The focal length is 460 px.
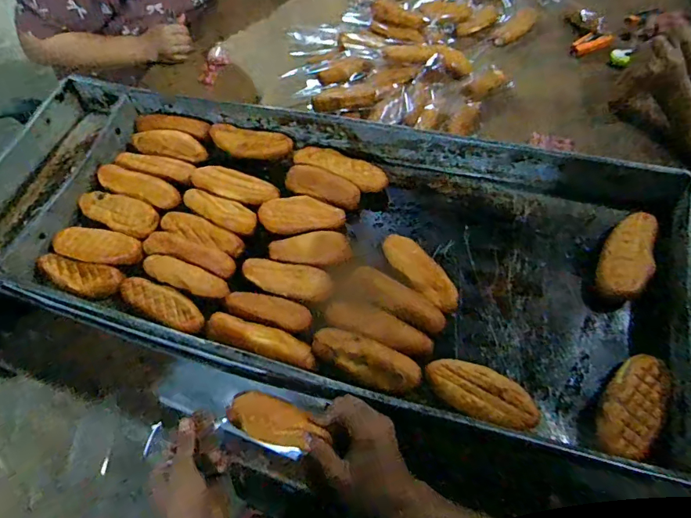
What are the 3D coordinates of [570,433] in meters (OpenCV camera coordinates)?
(0.241, 0.187, 0.495)

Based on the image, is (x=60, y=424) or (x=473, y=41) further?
(x=60, y=424)

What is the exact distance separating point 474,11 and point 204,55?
654mm

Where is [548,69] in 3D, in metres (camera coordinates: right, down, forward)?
(0.482, -0.450, 1.094)

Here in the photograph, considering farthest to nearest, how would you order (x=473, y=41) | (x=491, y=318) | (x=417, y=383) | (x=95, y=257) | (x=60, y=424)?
1. (x=60, y=424)
2. (x=473, y=41)
3. (x=95, y=257)
4. (x=491, y=318)
5. (x=417, y=383)

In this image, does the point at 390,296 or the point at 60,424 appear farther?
the point at 60,424

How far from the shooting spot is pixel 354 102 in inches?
36.31

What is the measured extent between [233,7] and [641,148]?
3.399 ft

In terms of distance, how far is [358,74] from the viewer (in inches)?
38.30

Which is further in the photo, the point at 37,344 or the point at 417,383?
the point at 37,344

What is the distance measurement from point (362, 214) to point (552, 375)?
1.070 ft

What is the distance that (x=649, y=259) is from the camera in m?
0.539

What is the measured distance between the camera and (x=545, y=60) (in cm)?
109.3

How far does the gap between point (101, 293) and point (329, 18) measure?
0.829 m

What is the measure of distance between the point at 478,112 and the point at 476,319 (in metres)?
0.555

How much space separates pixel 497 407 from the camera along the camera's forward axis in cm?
48.8

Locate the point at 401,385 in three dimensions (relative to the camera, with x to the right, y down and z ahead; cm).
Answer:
(6.3, 14.2, 51.3)

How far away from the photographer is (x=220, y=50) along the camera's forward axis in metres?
1.084

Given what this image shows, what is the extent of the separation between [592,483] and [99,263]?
646mm

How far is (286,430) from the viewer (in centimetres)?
47.9

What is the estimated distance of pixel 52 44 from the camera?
995 mm

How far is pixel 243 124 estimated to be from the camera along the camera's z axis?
0.722m

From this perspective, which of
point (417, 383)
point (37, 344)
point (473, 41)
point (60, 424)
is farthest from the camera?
point (60, 424)
